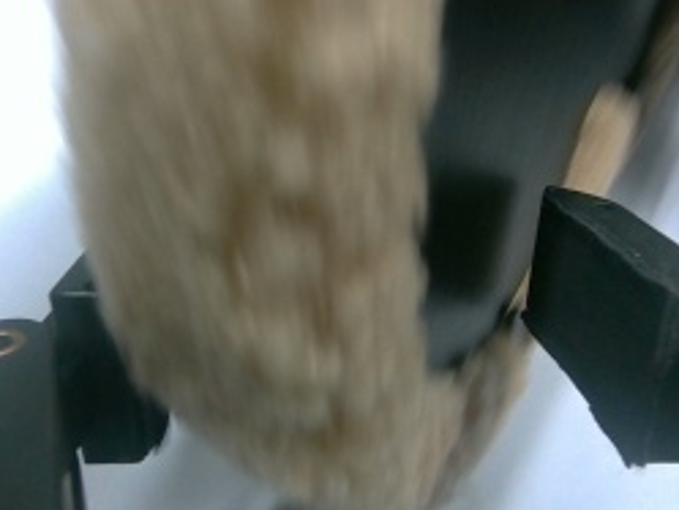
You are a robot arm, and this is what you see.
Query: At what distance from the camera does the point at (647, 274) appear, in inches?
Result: 3 inches.
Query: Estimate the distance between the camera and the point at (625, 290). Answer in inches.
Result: 3 inches.
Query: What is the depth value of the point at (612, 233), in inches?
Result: 3 inches.
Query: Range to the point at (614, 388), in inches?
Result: 3 inches.
